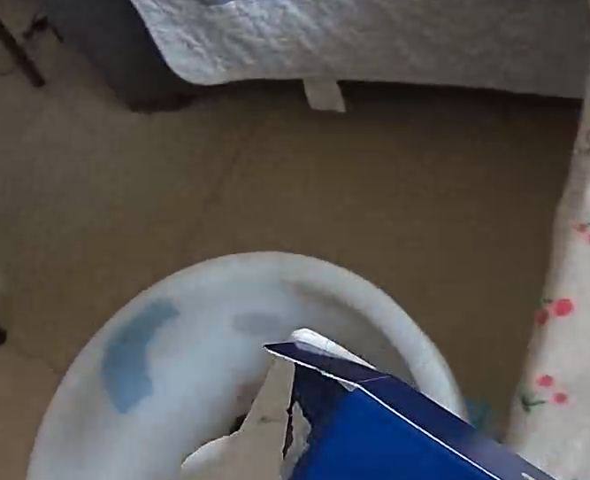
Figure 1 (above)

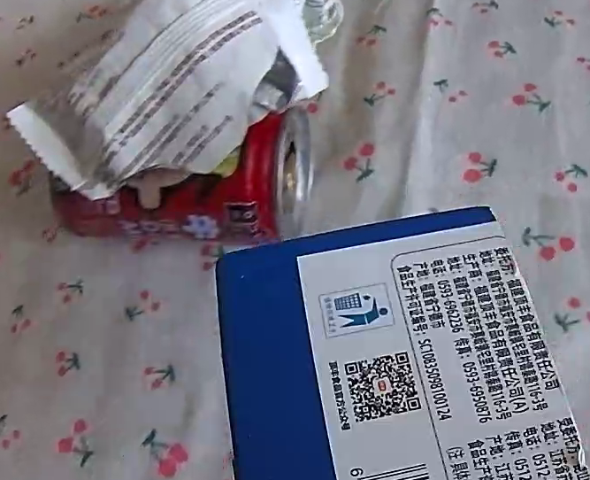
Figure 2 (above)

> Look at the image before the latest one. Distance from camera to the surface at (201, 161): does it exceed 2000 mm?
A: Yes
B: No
B
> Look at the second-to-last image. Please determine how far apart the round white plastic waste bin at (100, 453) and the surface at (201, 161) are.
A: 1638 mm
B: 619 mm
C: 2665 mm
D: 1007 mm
B
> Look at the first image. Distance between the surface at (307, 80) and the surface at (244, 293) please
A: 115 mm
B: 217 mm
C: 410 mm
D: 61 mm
C
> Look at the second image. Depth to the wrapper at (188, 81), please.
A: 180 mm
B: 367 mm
A
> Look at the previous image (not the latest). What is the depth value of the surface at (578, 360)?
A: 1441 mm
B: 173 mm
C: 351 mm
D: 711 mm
B
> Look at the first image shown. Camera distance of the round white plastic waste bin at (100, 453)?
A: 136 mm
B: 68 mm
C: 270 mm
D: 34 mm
C
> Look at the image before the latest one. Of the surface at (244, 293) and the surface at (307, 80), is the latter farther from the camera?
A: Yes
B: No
A
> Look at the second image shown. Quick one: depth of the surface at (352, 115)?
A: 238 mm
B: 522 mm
A
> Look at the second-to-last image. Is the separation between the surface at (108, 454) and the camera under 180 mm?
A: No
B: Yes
A
